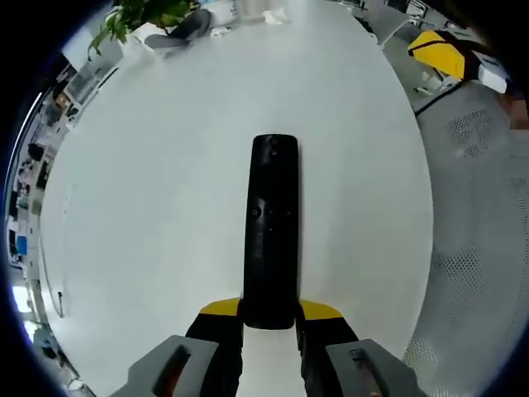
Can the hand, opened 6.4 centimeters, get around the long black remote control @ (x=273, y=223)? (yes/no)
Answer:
yes
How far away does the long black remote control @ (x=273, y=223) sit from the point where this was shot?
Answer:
11.5 centimeters
